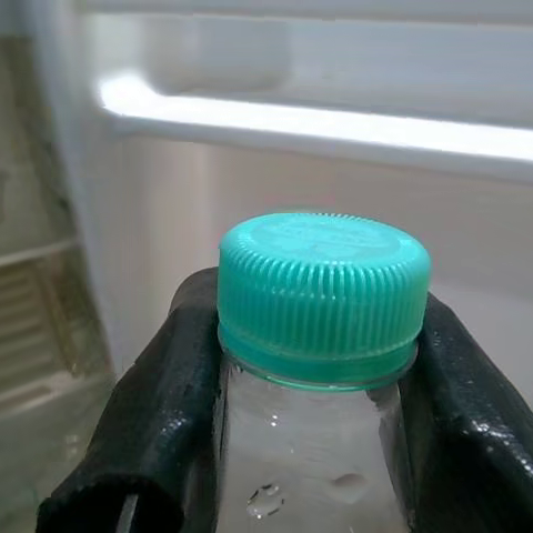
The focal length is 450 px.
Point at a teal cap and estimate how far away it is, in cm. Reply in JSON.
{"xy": [322, 288], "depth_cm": 5.7}
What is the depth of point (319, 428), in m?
0.067
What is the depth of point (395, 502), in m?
0.072
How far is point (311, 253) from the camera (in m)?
0.062
